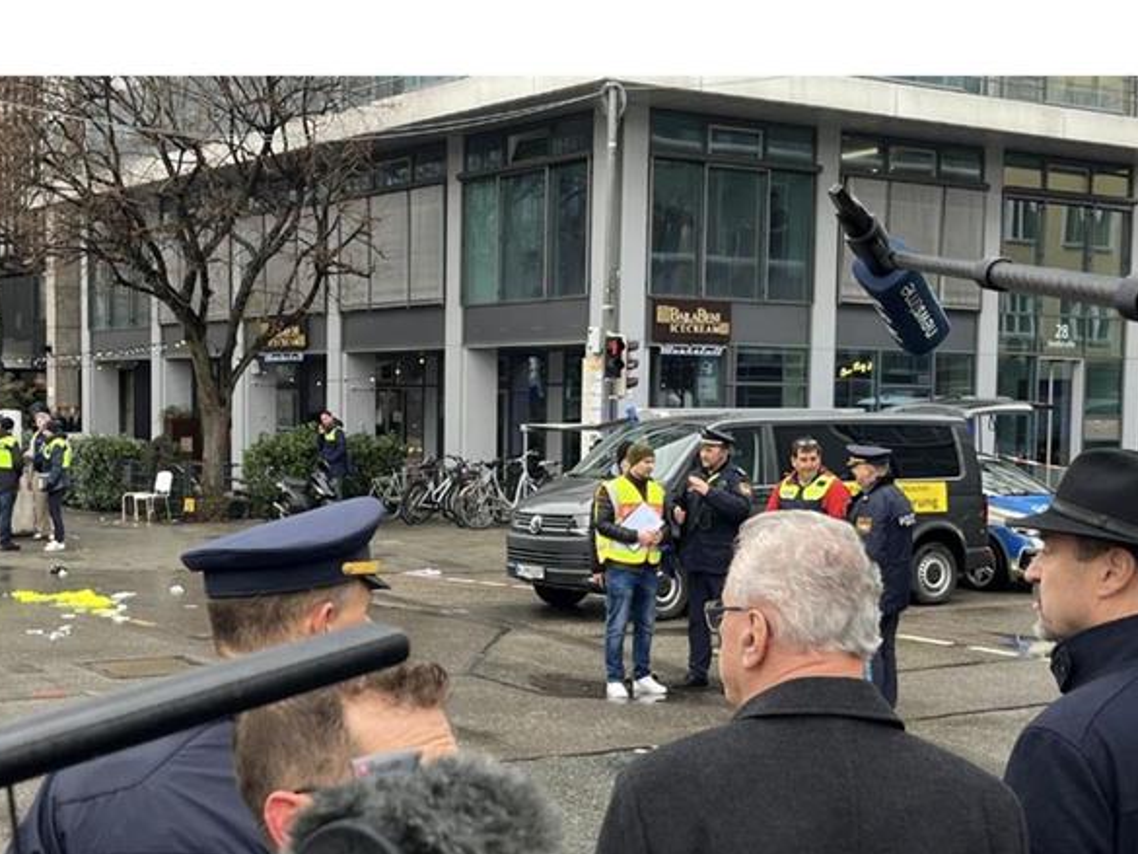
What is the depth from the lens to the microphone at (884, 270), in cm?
335.5
